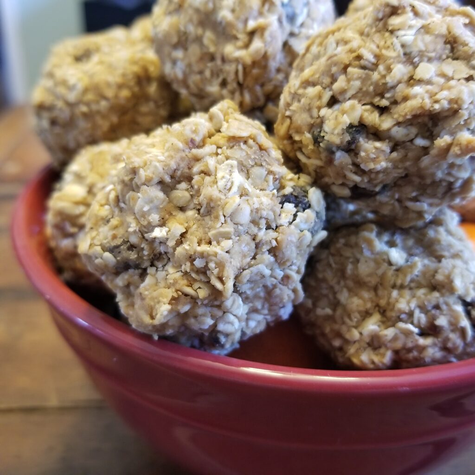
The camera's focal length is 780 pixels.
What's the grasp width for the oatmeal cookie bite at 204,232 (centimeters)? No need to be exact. 4
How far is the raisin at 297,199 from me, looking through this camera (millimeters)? 152
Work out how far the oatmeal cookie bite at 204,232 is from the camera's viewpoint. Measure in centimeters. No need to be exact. 14
